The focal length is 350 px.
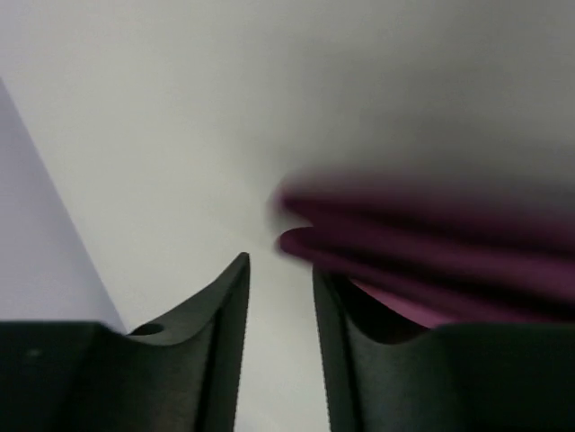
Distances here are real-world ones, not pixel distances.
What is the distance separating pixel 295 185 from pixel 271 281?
0.073 meters

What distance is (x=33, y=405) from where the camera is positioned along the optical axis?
3.0 centimetres

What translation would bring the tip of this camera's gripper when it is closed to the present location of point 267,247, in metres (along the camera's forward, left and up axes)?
(0.036, 0.008, 0.003)

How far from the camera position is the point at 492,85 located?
86mm

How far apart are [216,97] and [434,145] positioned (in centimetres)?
9.1

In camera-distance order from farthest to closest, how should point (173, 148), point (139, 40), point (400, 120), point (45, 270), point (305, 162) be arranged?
point (45, 270)
point (173, 148)
point (139, 40)
point (305, 162)
point (400, 120)

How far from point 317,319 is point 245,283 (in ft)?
0.100

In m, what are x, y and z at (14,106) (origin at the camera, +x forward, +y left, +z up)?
(0.320, 0.251, 0.102)

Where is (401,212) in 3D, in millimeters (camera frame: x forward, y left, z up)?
(114, -36, 2)

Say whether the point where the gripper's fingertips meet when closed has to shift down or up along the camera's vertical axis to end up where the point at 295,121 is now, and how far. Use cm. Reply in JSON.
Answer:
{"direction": "up", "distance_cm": 5.4}

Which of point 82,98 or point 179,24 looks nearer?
point 179,24

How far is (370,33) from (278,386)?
26.7cm

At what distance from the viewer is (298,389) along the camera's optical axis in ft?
0.857

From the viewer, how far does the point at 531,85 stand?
0.266 feet

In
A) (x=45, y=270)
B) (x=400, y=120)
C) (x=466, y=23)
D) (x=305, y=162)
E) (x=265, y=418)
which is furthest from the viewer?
(x=45, y=270)

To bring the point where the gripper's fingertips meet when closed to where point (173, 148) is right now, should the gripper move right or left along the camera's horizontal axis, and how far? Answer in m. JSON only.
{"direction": "left", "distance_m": 0.059}

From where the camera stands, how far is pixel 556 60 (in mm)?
76

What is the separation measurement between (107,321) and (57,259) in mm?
162

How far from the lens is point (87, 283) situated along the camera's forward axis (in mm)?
494

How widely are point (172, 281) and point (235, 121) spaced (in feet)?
0.661

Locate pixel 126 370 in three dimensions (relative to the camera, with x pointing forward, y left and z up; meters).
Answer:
(0.040, 0.019, -0.018)

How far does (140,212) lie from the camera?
0.269 m

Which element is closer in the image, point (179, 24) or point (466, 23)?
point (466, 23)

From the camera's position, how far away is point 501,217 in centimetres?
9.7

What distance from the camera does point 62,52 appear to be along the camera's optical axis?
0.212 metres

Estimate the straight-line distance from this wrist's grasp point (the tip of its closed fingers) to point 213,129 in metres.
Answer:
0.068

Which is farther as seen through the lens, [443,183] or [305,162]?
[305,162]
